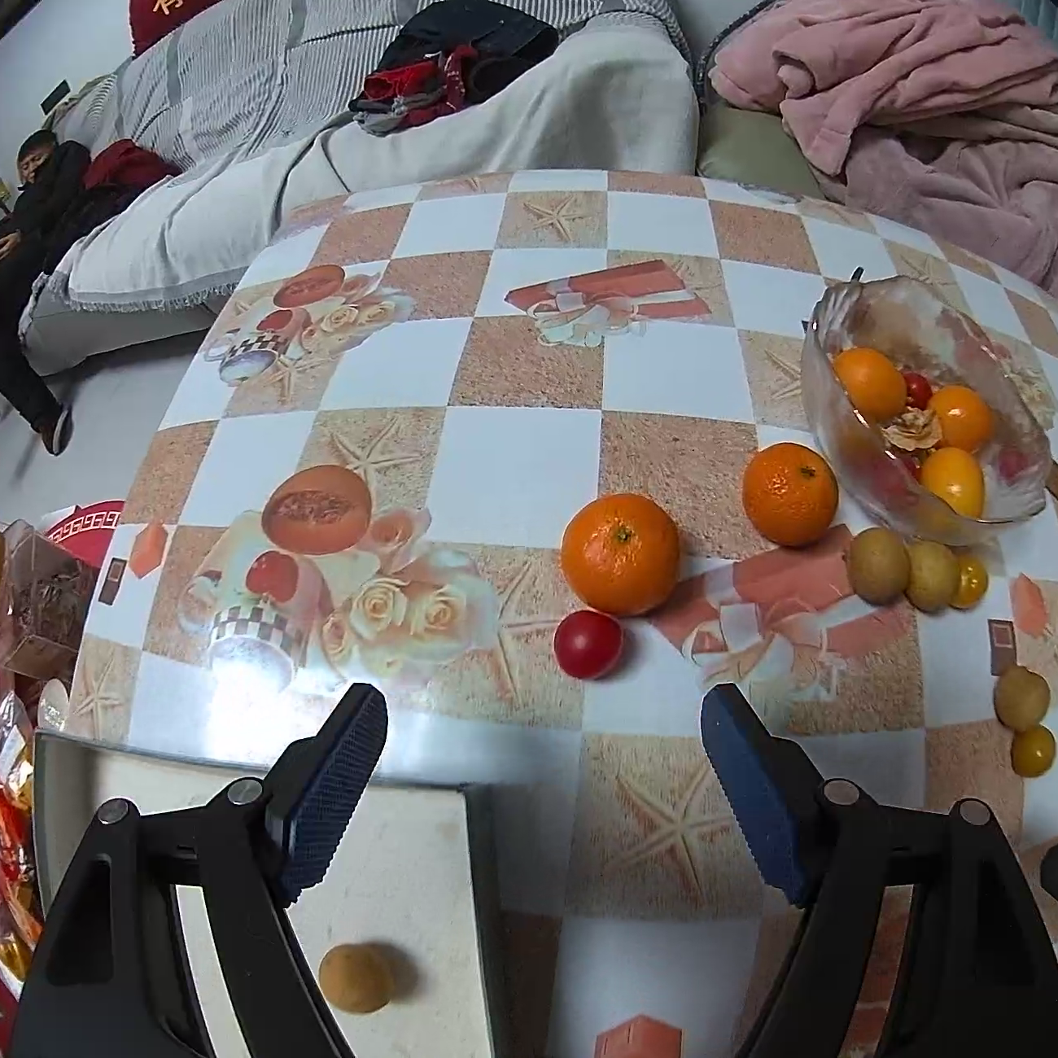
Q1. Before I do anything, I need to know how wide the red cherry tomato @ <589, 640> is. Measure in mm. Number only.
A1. 21

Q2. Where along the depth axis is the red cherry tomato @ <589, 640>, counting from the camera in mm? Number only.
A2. 149

